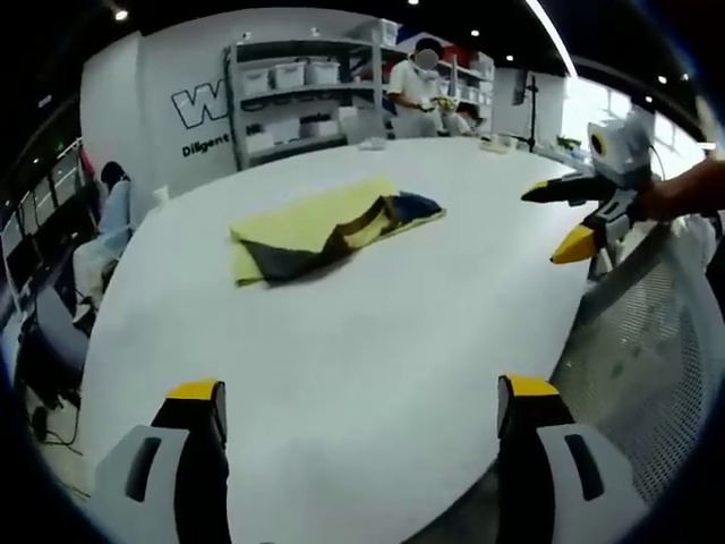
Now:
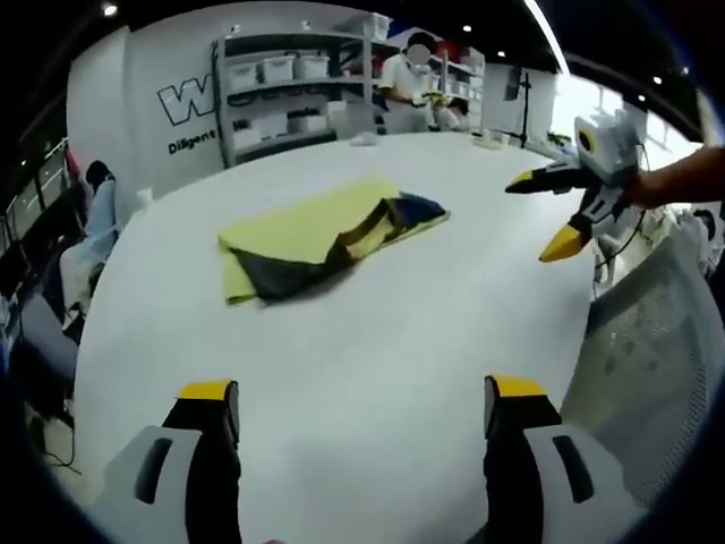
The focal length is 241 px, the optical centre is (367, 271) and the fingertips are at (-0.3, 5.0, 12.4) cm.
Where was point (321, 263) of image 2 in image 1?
[320, 251]
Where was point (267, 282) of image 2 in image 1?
[273, 268]
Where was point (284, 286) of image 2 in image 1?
[288, 270]
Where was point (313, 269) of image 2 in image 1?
[313, 255]
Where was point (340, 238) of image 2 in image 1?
[338, 229]
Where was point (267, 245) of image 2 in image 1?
[274, 237]
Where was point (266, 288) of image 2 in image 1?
[272, 272]
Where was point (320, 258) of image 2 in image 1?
[319, 247]
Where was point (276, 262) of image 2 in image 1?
[282, 251]
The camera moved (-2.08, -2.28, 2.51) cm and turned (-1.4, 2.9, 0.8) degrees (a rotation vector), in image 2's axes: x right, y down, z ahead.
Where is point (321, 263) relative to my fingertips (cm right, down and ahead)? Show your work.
Same point in image 1: (320, 251)
Lens distortion: small
With the camera's turn undone = (320, 251) rotated by (1.4, -2.9, -0.8) degrees = (307, 246)
Parallax in y = 246 - 263 = -17 px
Pixels from centre = 246 - 271 = -25 px
Depth = (focal length · move down - pixels from centre · move ahead) / parallax = (241 · (-2.28) - (-25) · 2.51) / (-17) = (-549.48 - (-62.75)) / (-17) = -486.73 / (-17) = 28.6 cm
Right of the camera = (x - centre x) · depth / focal length = (321 - 367) · 28.6 / 241 = -5.5 cm
Down from the camera = (y - centre y) · depth / focal length = (263 - 271) · 28.6 / 241 = -0.9 cm
From the fingertips = (right, down, depth) - fingertips = (-5.5, -0.9, 28.6) - (-0.3, 5.0, 12.4) = (-5.2, -5.9, 16.2) cm
Would the fingertips close on that exact spot? no
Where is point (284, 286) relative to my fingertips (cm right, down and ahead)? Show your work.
Same point in image 1: (288, 270)
Lens distortion: small
With the camera's turn undone = (288, 270) rotated by (1.4, -2.9, -0.8) degrees = (274, 265)
Parallax in y = 265 - 286 = -21 px
Pixels from centre = 265 - 271 = -6 px
Depth = (focal length · move down - pixels from centre · move ahead) / parallax = (241 · (-2.28) - (-6) · 2.51) / (-21) = (-549.48 - (-15.06)) / (-21) = -534.42 / (-21) = 25.4 cm
Right of the camera ≈ -9.0 cm
Down from the camera ≈ 1.6 cm
From the fingertips = (right, down, depth) - fingertips = (-9.0, 1.6, 25.4) - (-0.3, 5.0, 12.4) = (-8.7, -3.4, 13.0) cm
Would the fingertips close on that exact spot? no
